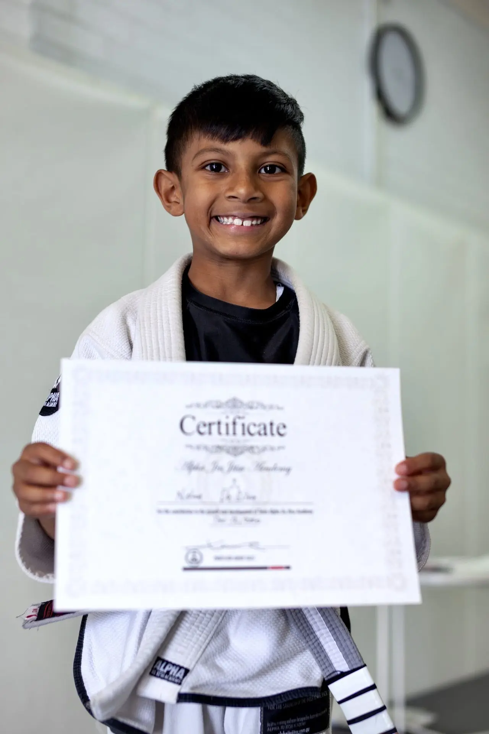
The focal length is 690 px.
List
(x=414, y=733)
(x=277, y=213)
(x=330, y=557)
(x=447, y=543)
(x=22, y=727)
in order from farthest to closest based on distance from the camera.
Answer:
(x=447, y=543) > (x=414, y=733) > (x=22, y=727) > (x=277, y=213) > (x=330, y=557)

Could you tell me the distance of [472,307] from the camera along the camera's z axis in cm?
277

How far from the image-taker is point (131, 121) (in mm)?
1673

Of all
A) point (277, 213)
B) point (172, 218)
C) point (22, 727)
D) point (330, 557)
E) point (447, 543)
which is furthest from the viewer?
point (447, 543)

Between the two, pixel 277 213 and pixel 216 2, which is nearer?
pixel 277 213

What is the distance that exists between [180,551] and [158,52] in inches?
68.4

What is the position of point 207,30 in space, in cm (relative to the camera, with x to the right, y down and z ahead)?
(-12, -105, 217)

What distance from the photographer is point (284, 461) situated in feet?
2.36

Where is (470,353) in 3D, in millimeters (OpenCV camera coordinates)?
(903, -54, 2773)

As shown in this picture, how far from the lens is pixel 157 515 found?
687mm

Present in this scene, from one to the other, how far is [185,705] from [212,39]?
197cm

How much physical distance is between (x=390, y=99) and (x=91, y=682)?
8.38 ft

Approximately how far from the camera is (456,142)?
10.1ft

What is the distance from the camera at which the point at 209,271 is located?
102 centimetres

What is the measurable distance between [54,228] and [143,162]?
301 mm

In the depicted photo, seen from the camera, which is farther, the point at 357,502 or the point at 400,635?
the point at 400,635

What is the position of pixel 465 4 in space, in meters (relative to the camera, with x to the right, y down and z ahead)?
(0.99, -1.63, 3.11)

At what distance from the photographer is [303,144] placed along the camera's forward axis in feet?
3.57

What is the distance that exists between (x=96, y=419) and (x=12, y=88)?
1.06 metres

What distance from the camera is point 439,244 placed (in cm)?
261

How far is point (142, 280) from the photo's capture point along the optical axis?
1.67 m

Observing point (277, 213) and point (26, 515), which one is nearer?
point (26, 515)

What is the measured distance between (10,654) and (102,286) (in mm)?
807
